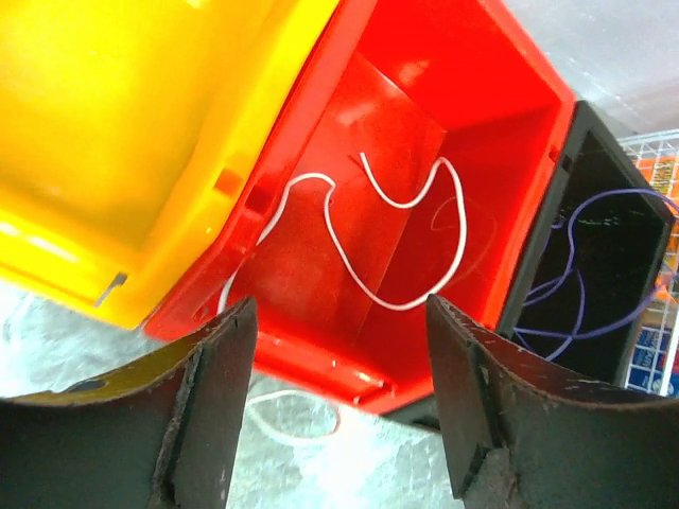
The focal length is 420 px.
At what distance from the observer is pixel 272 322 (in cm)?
17.1

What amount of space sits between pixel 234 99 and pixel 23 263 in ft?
0.275

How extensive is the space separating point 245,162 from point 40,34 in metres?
0.107

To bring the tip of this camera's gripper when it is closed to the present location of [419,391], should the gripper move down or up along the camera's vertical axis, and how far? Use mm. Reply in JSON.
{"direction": "down", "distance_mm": 42}

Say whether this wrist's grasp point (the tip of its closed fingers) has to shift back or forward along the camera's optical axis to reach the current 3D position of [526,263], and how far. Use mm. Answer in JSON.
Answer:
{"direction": "forward", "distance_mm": 36}

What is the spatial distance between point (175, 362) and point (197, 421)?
0.014 meters

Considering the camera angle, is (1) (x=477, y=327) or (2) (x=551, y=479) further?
(1) (x=477, y=327)

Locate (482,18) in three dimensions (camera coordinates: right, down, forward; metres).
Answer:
(0.055, -0.097, 0.168)

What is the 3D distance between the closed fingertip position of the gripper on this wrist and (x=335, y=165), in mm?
96

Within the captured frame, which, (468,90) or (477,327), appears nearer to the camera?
(477,327)

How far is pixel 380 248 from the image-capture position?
0.237 metres

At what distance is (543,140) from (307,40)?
0.123 meters

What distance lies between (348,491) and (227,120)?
214 millimetres

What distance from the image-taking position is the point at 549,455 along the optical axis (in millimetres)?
61

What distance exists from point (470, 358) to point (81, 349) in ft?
0.513

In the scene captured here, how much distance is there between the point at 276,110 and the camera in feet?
0.409

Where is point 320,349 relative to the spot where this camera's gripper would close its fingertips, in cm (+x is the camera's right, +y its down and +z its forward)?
(-0.8, 2.0, 2.7)

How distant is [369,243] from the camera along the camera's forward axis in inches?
9.17

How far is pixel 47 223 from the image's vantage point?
0.134 metres

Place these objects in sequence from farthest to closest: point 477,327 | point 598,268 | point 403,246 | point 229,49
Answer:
1. point 598,268
2. point 403,246
3. point 229,49
4. point 477,327

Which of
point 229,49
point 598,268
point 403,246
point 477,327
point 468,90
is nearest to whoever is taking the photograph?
point 477,327

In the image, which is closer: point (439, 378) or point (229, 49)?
point (439, 378)

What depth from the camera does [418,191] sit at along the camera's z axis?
0.247 meters

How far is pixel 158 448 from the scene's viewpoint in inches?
2.79

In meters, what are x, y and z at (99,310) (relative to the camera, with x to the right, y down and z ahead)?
(-0.085, 0.019, 0.142)

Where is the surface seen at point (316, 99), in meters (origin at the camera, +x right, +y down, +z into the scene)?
(-0.009, -0.049, 0.130)

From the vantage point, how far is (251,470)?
21.0 centimetres
